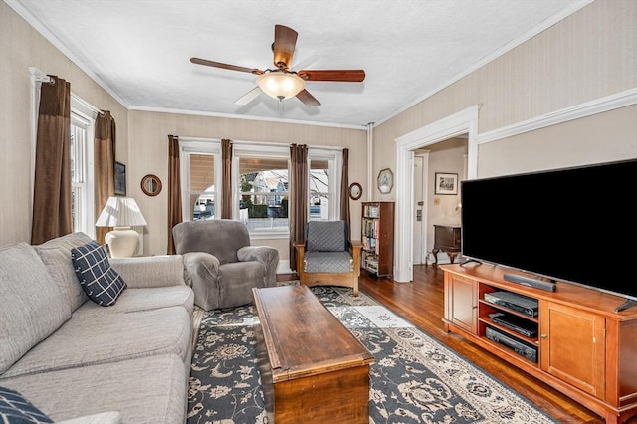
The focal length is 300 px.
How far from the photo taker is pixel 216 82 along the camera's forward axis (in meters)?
3.41

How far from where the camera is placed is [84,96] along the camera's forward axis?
3.06 m

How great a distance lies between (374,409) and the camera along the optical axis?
1680mm

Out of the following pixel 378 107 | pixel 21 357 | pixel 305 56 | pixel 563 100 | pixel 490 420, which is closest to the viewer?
pixel 21 357

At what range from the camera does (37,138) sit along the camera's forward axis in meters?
2.28

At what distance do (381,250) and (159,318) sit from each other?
133 inches

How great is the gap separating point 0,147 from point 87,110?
1.28m

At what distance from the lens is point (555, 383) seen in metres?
1.82

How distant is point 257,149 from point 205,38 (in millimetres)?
2315

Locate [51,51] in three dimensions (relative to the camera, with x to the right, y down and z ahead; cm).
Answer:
(-228, -137, 253)

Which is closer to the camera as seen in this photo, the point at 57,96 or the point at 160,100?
the point at 57,96

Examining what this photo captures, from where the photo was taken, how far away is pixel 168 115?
14.4 feet

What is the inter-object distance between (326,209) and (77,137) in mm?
3610

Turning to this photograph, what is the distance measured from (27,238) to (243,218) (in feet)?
9.24

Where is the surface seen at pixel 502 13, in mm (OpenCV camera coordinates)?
(1364, -1474, 2197)

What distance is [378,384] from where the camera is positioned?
1906 millimetres

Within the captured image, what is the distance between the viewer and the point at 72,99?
110 inches

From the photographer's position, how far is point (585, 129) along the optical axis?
2.04 metres

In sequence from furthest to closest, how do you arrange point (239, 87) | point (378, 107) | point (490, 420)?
point (378, 107) > point (239, 87) > point (490, 420)

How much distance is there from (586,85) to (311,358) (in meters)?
2.54

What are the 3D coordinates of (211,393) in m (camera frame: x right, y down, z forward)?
(-0.65, 1.11, 1.81)

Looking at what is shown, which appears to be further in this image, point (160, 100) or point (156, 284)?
point (160, 100)

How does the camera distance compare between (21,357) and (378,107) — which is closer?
(21,357)
